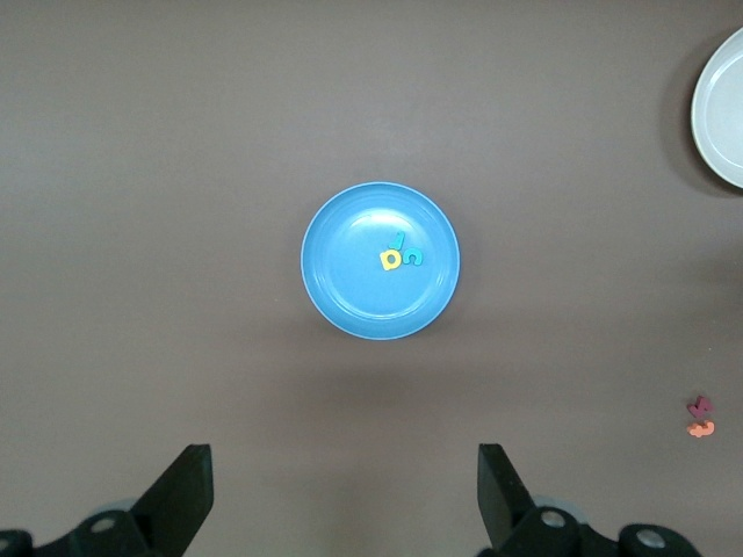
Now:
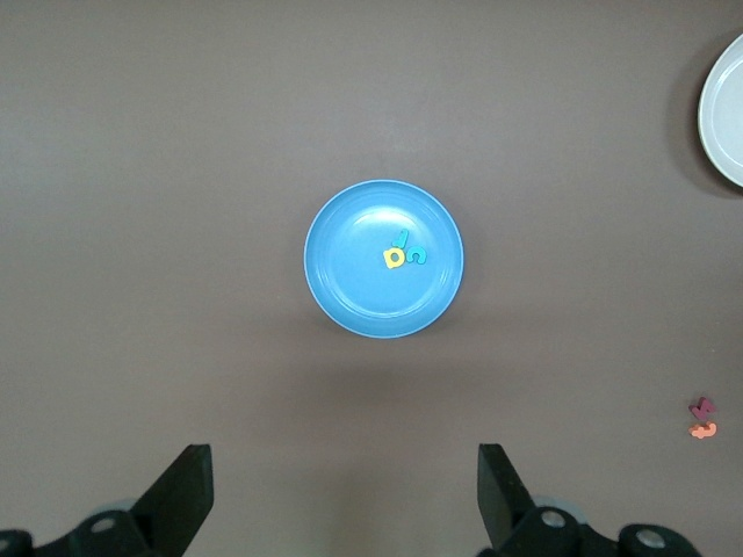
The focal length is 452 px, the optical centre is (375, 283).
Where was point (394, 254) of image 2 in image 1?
[390, 256]
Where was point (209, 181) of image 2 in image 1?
[206, 185]
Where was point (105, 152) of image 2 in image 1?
[102, 157]
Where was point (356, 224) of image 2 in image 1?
[353, 226]
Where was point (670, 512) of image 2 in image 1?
[669, 511]
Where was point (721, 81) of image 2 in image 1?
[713, 82]
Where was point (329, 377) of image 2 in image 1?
[327, 379]
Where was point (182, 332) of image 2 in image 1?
[180, 336]
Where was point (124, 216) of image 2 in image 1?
[122, 221]
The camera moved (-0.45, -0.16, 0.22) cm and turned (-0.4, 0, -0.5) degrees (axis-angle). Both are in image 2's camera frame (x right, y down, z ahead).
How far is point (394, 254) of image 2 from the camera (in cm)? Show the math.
Same point in image 1: (390, 256)
Lens distortion: small
Without the rotation = (390, 256) rotated by (0.4, 0, 0.5) degrees = (390, 253)
Shift in x = 390 - 394 = -4 px, too small to triangulate
Depth: about 57.0 cm
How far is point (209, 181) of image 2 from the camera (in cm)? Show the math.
Same point in image 1: (206, 185)
Lens distortion: small
Without the rotation = (206, 185) rotated by (0.4, 0, 0.5) degrees = (207, 180)
Shift in x = 207 - 209 = -2 px, too small to triangulate
Depth: about 57.5 cm
